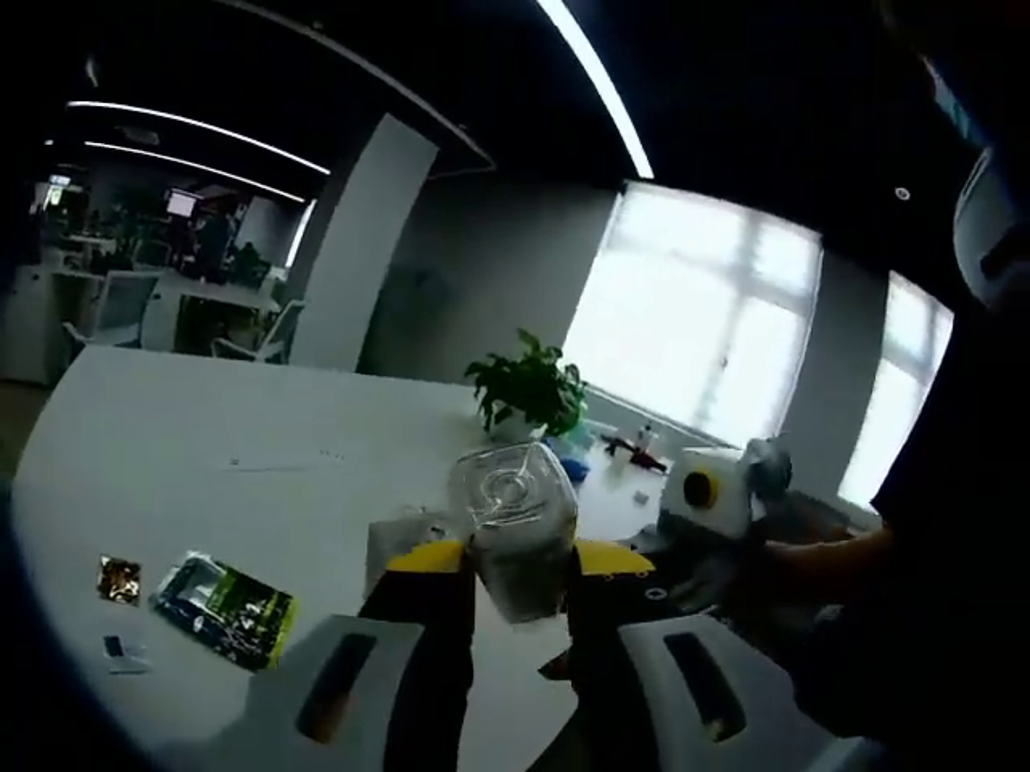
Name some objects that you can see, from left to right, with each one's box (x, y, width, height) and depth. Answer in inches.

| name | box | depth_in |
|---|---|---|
| office chair | [211, 301, 95, 62] | 63.4 |
| office chair | [230, 261, 42, 29] | 106.4 |
| green potted plant | [465, 328, 119, 113] | 41.4 |

